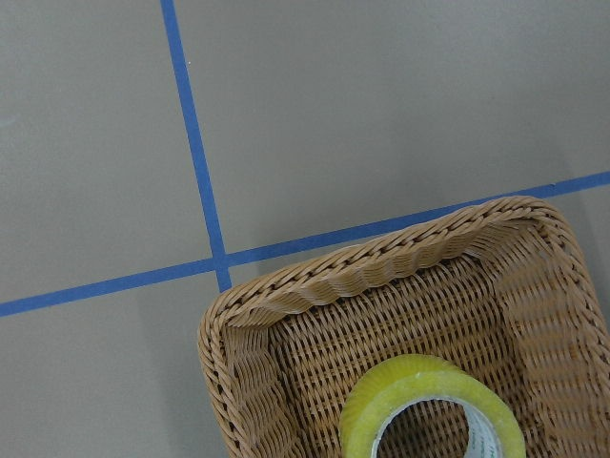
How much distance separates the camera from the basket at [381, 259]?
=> 0.277 m.
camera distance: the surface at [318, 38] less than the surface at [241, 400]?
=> No.
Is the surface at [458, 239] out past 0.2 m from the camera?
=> Yes.
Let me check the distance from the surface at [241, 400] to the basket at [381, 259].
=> 0.127 m.
